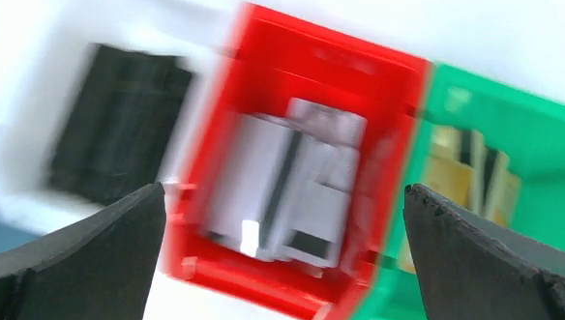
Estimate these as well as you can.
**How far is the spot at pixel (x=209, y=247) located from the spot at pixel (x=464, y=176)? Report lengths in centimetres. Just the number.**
19.2

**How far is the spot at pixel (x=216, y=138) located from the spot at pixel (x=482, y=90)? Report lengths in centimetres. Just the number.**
16.5

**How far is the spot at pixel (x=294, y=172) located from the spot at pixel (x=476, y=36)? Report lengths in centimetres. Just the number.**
19.1

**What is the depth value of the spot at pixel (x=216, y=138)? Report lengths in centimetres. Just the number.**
25.5

